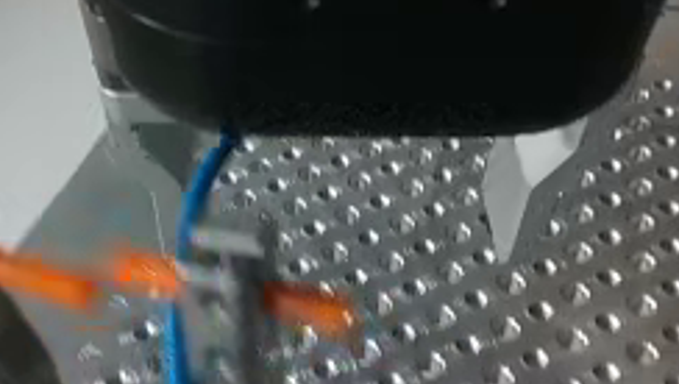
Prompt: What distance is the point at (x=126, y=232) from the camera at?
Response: 30.3 cm

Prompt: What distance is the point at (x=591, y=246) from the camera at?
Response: 30.5 cm

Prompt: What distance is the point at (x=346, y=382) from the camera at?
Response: 26.2 cm

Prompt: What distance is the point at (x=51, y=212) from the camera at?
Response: 31.9 cm

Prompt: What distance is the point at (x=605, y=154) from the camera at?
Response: 33.9 cm

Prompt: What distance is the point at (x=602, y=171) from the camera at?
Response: 33.2 cm

